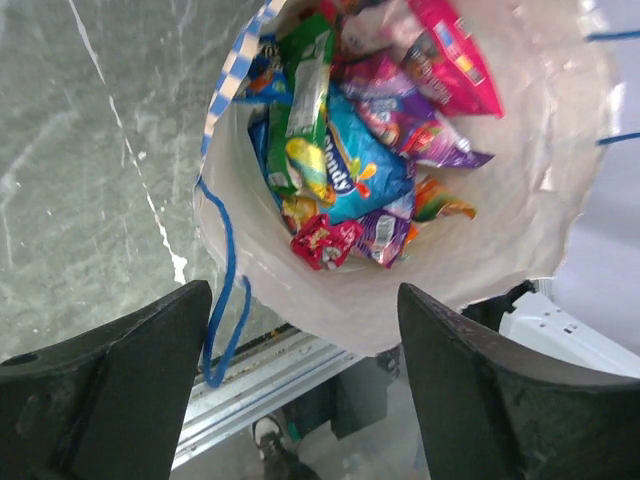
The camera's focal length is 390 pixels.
(1) What's the depth to the snacks @ (350, 170)? Tell me briefly.
Solution: Looks like 38.5 centimeters.
(2) Is it more than 20 centimeters from the camera to the spot at (72, 209)? Return a boolean.
Solution: True
(3) Please identify which of the spot at (467, 266) and the spot at (176, 278) is nearest the camera. Tell me briefly.
Solution: The spot at (467, 266) sits closer.
(4) Quick one: the spot at (365, 215) or the spot at (509, 442), which is farther out from the camera? Tell me briefly.
Solution: It would be the spot at (365, 215).
(5) Give me the depth of the spot at (97, 436). Tell me briefly.
Solution: Its depth is about 7.5 centimeters.
(6) Tell me the distance from the viewpoint to the spot at (485, 219). Tell me briefly.
Solution: Its depth is about 37.1 centimeters.
